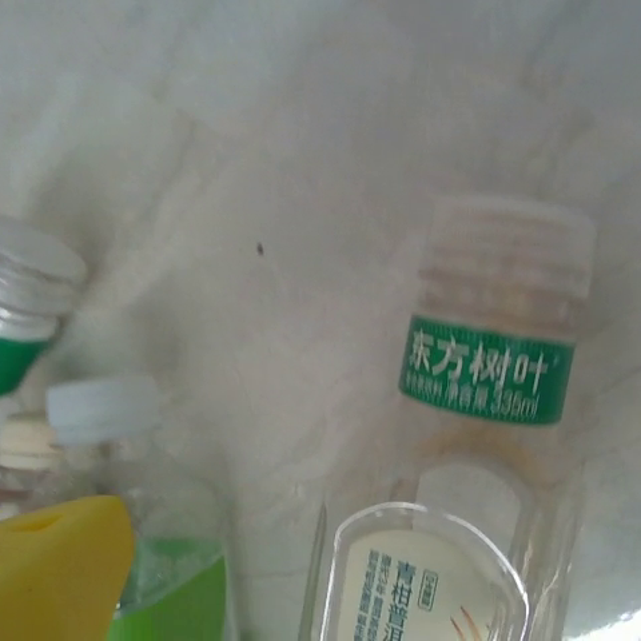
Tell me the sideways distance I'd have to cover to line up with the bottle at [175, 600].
Left by 64 millimeters.

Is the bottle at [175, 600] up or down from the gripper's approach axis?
Down.

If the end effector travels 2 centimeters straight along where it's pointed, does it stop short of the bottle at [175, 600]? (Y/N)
Y.

